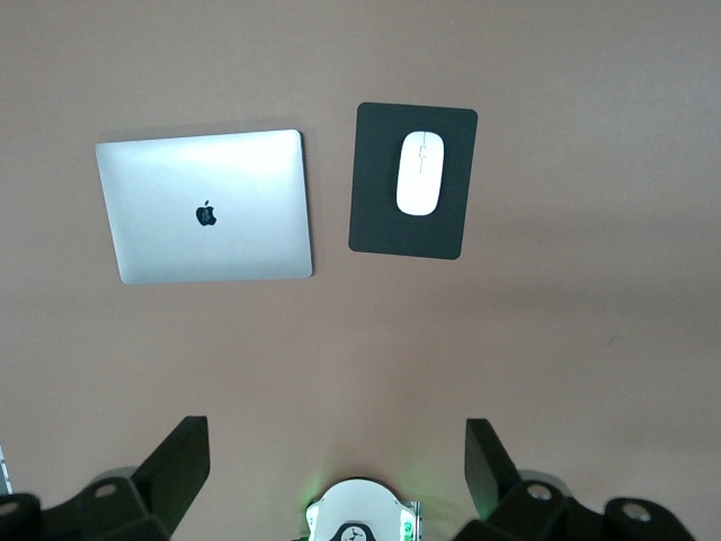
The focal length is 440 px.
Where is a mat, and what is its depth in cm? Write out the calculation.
Location: (383, 214)
Opposite edges: (407, 255), (418, 106)
Apparent size = √((418 − 407)² + (255 − 106)²) = 149 px
Real size ≈ 20.8 cm
Depth = focal length × real size / apparent size = 440 × 20.8 / 149 = 61.4 cm
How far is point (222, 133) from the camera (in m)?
0.619
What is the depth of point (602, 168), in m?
0.597
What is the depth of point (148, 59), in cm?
60.1
